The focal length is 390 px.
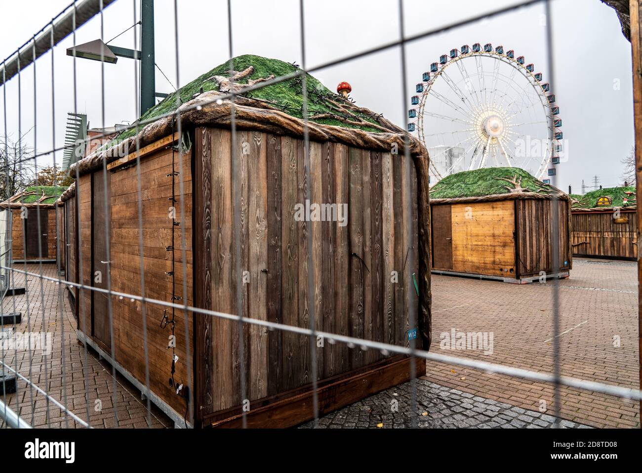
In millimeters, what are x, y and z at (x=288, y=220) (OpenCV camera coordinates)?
(-302, -150, 3557)

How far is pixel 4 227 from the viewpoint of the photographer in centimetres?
799

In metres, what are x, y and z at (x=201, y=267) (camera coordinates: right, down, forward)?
(-0.94, 0.24, 3.02)

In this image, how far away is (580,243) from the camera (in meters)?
19.8

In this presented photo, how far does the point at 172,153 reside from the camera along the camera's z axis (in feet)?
11.2

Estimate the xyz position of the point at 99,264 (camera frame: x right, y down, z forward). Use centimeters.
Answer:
(-310, 39, 541)

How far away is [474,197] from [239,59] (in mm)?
10207

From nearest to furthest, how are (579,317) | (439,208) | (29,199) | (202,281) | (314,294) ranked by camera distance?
(202,281) < (314,294) < (579,317) < (439,208) < (29,199)

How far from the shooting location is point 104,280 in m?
5.25

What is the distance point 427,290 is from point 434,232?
9.98m

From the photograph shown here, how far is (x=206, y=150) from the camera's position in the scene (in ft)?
9.95

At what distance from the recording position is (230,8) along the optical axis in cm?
160

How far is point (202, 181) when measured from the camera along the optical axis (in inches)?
119

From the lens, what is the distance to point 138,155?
204 cm

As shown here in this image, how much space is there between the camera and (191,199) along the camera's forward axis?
309cm

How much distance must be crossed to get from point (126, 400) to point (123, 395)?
7.1 inches

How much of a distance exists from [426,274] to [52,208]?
63.3 feet

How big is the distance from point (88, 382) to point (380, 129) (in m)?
4.70

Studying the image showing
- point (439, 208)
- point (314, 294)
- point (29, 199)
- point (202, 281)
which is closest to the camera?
point (202, 281)

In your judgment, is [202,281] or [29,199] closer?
[202,281]

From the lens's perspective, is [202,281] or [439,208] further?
[439,208]

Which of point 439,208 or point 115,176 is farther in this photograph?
point 439,208

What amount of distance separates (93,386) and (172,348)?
1.99 metres
